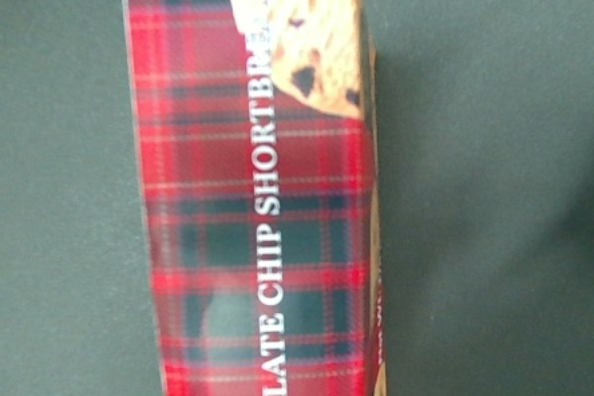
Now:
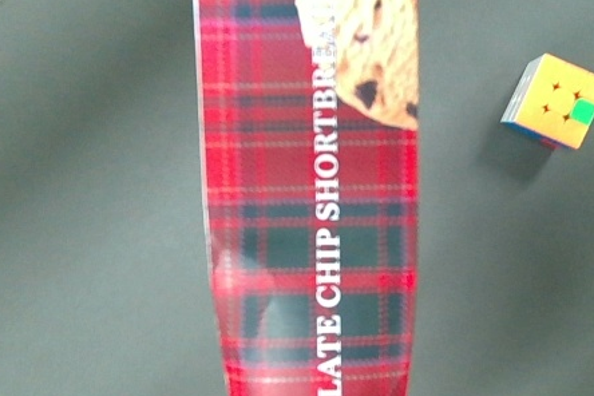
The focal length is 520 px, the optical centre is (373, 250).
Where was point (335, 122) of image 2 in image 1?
moved
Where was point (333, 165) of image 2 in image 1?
moved
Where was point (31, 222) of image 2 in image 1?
out of view
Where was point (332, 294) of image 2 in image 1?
moved
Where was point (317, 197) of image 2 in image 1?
moved
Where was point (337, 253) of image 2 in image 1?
moved
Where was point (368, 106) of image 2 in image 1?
moved
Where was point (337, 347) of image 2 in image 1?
moved
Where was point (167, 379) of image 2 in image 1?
out of view
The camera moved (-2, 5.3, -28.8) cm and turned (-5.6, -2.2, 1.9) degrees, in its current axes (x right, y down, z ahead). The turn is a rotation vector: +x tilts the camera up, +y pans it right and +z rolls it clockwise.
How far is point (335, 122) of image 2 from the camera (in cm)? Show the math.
In image 1: it moved, so can't triangulate
Depth ≈ 9.7 cm
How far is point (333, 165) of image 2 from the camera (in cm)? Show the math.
In image 1: it moved, so can't triangulate
Depth ≈ 9.9 cm
